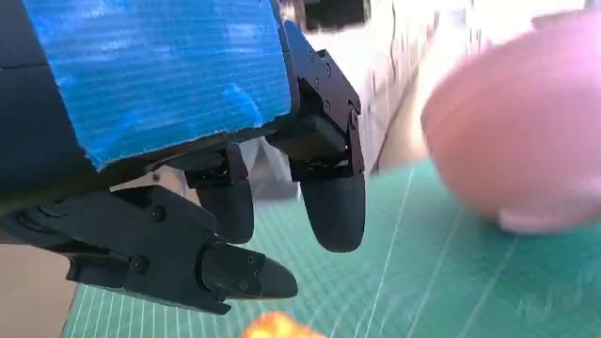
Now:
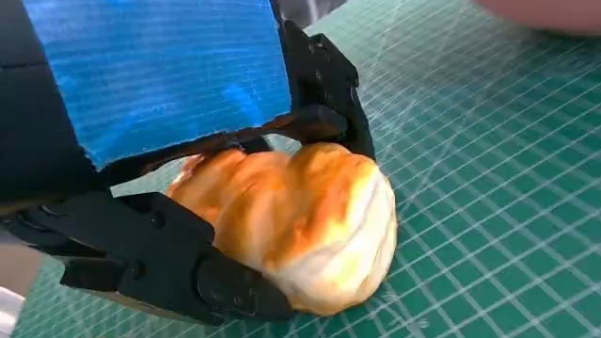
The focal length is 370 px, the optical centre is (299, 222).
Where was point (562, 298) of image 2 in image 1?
out of view
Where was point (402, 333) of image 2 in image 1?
out of view
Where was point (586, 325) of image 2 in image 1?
out of view
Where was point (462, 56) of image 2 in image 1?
[452, 280]
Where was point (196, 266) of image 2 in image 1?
on the gripper
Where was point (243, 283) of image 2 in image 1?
on the gripper
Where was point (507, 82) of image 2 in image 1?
[485, 315]
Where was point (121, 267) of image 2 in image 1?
on the gripper
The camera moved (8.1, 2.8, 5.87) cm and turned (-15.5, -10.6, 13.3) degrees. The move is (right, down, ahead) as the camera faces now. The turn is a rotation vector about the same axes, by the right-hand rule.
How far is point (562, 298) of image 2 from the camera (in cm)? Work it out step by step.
Match in image 1: out of view, so can't triangulate
Depth by eye: about 10.2 cm
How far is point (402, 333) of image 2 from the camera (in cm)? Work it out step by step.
Match in image 1: out of view, so can't triangulate
Depth by eye: about 11.7 cm
